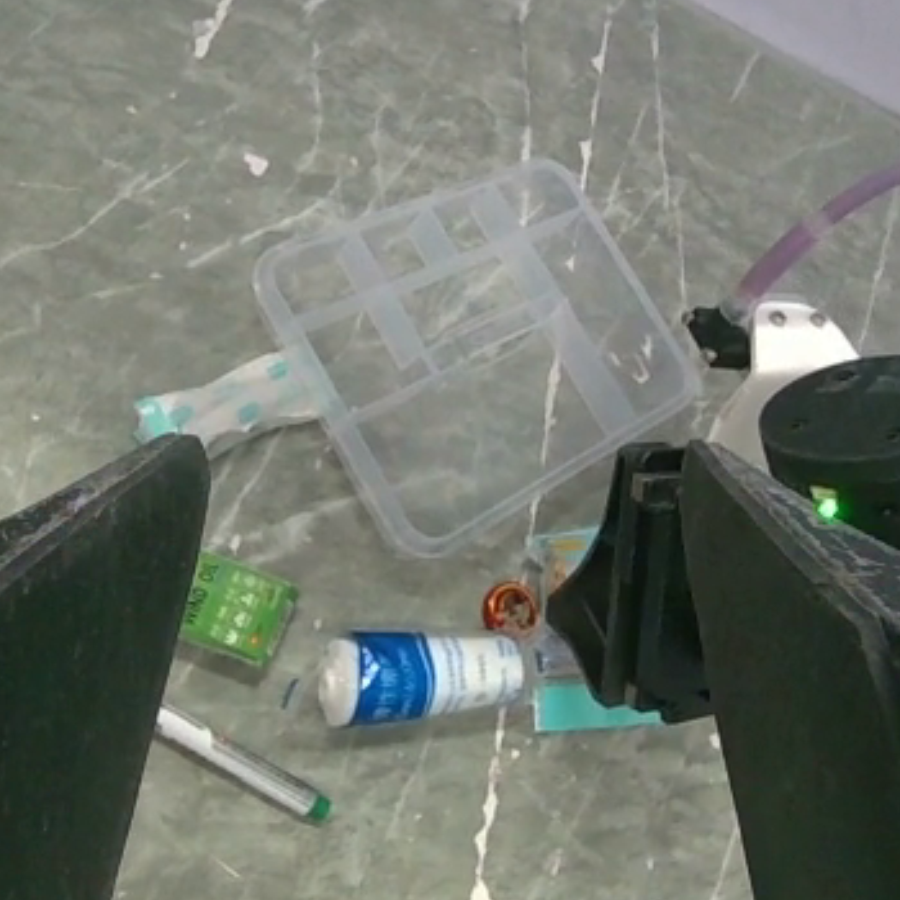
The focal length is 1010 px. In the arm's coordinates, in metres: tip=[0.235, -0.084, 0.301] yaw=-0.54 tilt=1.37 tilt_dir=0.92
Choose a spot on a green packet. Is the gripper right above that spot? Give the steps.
Green packet: pixel (240, 608)
Where the gripper would land: (126, 700)
Offset right in the image ≈ 0.033 m
Offset up in the image ≈ 0.035 m
Image right, in the arm's axes = (cos(yaw), sin(yaw)) = (cos(-0.54), sin(-0.54)) = (0.858, -0.514)
Image up, in the arm's axes = (-sin(yaw), cos(yaw)) = (0.514, 0.858)
Move = offset right × image right + offset up × image up = 0.033 × (0.858, -0.514) + 0.035 × (0.514, 0.858) = (0.046, 0.013) m
New position = tip + move = (0.235, -0.084) + (0.046, 0.013) = (0.281, -0.071) m
Length of the move = √(0.046² + 0.013²) = 0.048 m
Lined up (within 0.02 m)? 0.048 ≥ 0.02, so no
